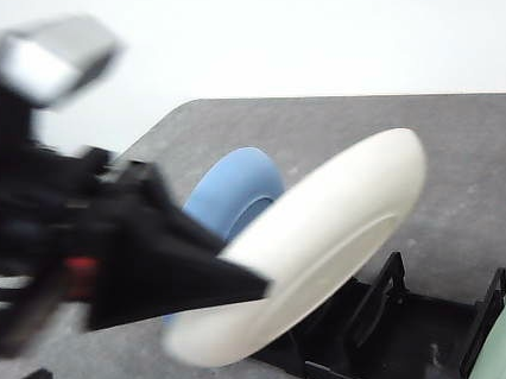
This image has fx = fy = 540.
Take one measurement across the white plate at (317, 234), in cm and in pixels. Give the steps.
Physical span ~ 17.9 cm
Edges: (178, 359), (421, 143)
Span in the image = sqrt((421 - 178)**2 + (359 - 143)**2) = 325 px
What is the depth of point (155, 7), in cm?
98.8
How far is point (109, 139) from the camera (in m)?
1.435
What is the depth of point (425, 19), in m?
0.713
